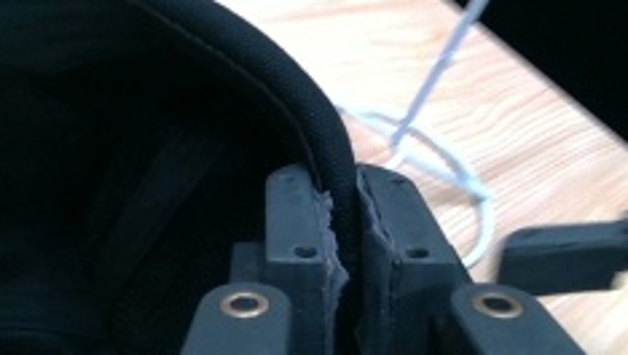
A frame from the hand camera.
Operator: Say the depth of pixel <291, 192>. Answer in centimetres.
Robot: It's 9.6 cm away.
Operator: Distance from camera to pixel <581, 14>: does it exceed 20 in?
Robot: Yes
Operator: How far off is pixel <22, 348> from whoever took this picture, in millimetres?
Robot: I'd say 174 mm.
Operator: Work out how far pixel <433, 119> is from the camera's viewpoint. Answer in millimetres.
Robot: Approximately 428 mm.
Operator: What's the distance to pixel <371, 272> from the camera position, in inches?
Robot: Roughly 3.4 in.
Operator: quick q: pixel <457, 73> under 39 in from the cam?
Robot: Yes
